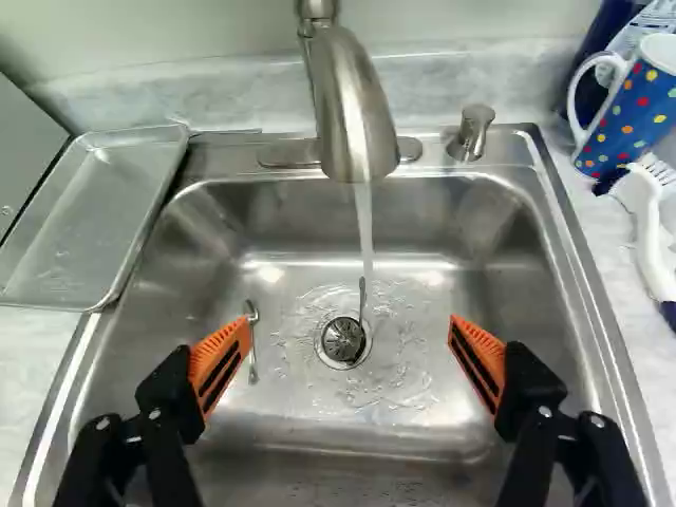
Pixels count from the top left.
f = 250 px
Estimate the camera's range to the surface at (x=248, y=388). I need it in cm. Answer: Depth: 46.5 centimetres.
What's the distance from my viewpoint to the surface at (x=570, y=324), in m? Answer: Approximately 0.279 metres.
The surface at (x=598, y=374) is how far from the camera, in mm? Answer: I'd say 256 millimetres.
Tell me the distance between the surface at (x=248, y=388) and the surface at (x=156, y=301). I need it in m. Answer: 0.222 metres
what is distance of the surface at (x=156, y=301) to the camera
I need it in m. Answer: Its depth is about 0.369 metres.
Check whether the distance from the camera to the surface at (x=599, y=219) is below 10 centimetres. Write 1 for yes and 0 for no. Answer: 0
